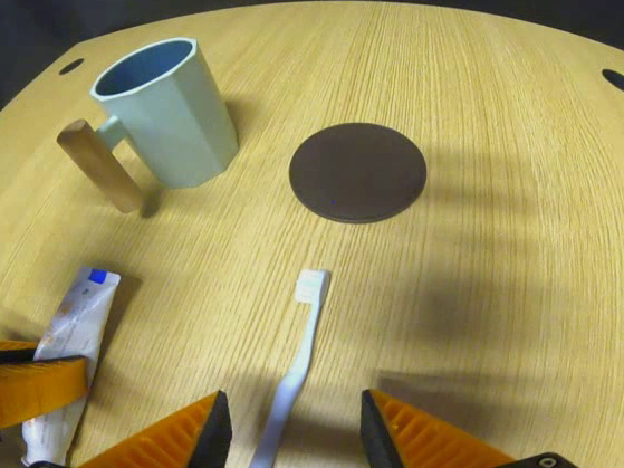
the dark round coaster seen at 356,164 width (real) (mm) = 86
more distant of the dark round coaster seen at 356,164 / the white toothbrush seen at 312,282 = dark round coaster
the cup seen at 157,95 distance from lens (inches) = 6.8
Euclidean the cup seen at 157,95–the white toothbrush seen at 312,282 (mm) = 142
